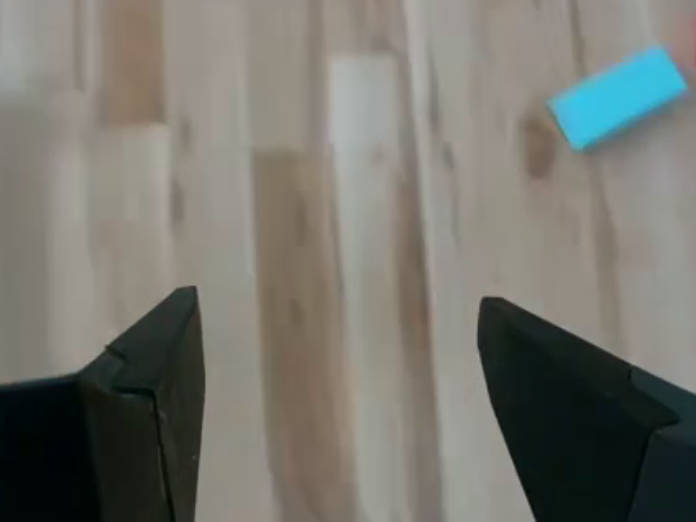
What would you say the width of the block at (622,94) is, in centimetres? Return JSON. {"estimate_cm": 3.0}
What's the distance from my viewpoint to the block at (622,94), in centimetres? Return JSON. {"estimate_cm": 26.4}
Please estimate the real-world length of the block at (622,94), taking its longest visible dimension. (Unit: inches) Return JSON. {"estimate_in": 2.5}
